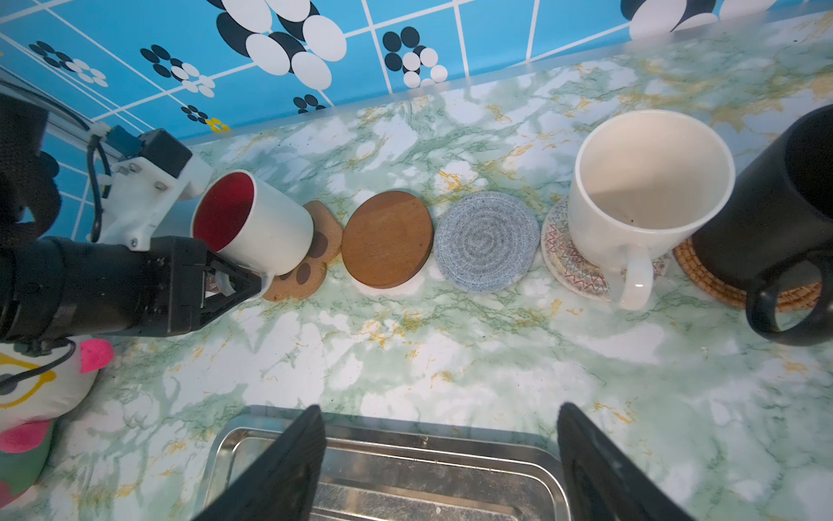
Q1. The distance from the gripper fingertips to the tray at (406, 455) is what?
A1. About 19.5cm from the tray at (406, 455).

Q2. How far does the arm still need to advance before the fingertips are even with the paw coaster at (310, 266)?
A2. Roughly 24.4cm ahead of the tips.

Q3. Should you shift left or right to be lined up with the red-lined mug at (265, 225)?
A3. Left.

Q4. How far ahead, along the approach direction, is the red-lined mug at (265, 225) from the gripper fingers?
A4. Close to 19.6cm.

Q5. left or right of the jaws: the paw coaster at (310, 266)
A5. Left, that's it.

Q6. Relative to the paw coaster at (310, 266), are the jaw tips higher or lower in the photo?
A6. In the photo, the jaw tips appear lower than the paw coaster at (310, 266).

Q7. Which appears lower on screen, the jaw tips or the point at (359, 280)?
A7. In the photo, the jaw tips appear lower than the point at (359, 280).

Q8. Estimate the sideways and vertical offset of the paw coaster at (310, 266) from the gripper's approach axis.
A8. It's 14.9cm left and 8.1cm down in the gripper's frame.

